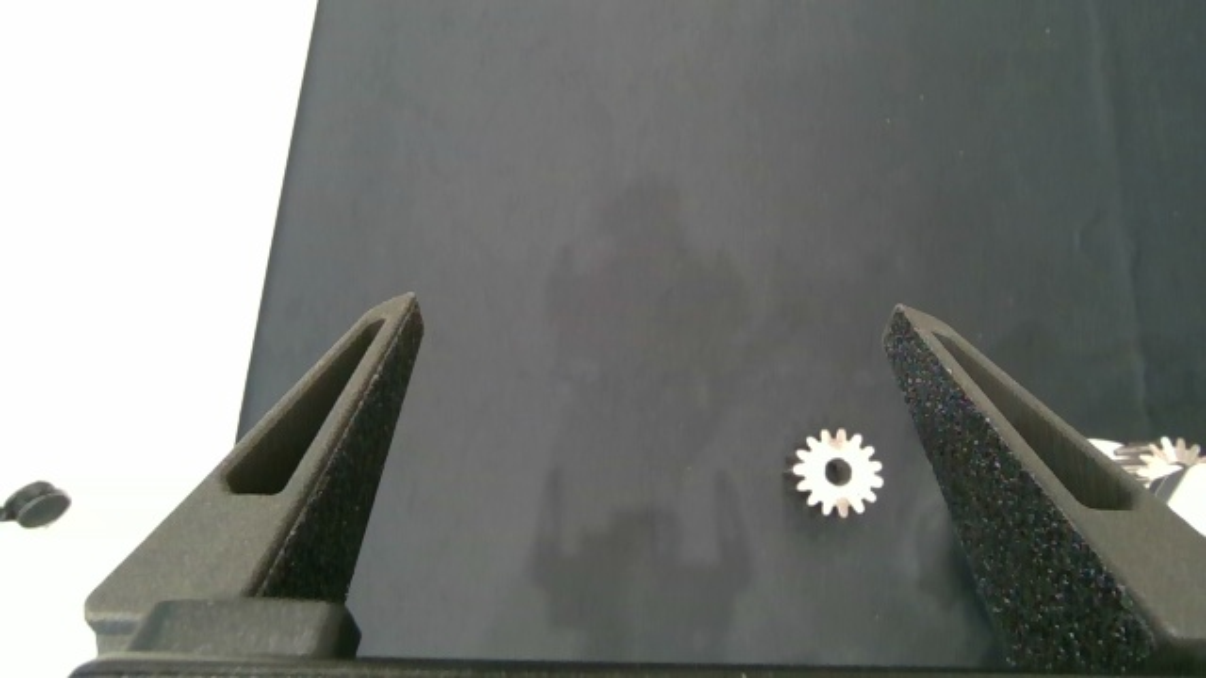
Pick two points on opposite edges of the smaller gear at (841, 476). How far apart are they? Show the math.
Real size: about 5.1 cm
Endpoints: (807, 442), (867, 502)
Size in the image = sqrt((867 - 807)^2 + (502 - 442)^2) = 85 px
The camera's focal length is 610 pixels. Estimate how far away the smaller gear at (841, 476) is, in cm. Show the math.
Depth = focal length * real size / size in the image = 610 * 5.1 / 85 = 36.6 cm
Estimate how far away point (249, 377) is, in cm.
42.7
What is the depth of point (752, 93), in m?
0.463
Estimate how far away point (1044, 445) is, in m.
0.088
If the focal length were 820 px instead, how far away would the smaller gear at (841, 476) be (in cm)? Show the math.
Depth = focal length * real size / size in the image = 820 * 5.1 / 85 = 49.2 cm
